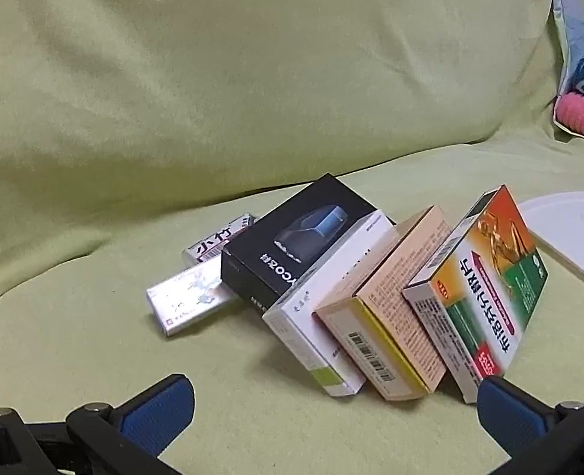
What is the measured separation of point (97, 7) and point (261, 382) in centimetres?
43.1

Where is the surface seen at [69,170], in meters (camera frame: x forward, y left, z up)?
(0.450, 0.248, 0.077)

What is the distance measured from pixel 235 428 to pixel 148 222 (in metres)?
0.346

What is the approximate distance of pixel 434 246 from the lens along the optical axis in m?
0.261

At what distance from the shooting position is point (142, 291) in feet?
1.360

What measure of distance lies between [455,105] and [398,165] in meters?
0.177

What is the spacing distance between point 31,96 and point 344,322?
0.407 metres

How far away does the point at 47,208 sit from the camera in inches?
17.96

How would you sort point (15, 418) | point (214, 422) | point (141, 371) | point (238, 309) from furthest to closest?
point (238, 309) > point (141, 371) > point (214, 422) > point (15, 418)

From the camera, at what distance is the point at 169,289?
354mm

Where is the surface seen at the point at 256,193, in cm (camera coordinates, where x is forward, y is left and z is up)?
(60.8, 4.9, 6.0)

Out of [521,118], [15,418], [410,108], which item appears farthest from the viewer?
[521,118]

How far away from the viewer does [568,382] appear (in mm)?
253

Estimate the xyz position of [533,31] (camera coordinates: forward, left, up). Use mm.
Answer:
(804, -512, 468)

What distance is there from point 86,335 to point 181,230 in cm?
20.3

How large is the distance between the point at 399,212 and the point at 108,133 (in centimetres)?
34.4

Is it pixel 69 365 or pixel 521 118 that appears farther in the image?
pixel 521 118

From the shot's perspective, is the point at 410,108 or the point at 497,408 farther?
the point at 410,108

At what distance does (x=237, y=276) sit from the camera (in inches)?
13.21

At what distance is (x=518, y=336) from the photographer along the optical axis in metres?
0.262

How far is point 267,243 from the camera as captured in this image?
0.340 meters

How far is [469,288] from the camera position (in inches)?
9.68

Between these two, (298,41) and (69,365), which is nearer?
(69,365)
